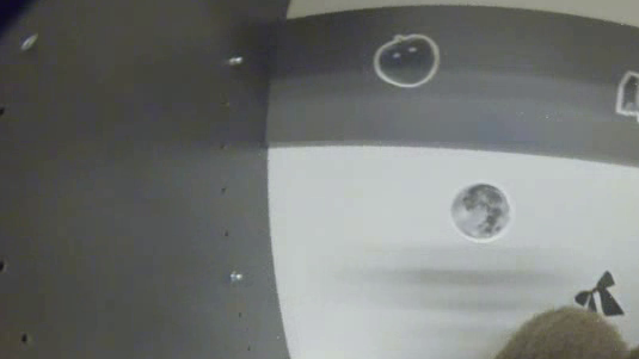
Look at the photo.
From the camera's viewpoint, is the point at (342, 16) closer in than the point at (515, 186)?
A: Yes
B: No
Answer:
B
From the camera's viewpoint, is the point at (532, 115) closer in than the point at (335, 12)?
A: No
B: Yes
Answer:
B
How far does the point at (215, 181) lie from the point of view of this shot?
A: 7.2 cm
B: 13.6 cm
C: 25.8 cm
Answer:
C
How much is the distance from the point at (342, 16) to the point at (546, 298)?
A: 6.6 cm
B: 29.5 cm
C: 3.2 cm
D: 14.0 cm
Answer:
B
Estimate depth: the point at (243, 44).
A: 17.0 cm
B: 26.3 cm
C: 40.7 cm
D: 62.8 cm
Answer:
B
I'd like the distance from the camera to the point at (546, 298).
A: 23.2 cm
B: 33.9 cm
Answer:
A
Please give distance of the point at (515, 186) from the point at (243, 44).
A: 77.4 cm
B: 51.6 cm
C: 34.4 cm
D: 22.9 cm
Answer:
D
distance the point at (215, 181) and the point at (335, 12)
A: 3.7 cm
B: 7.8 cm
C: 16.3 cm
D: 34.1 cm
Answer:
C
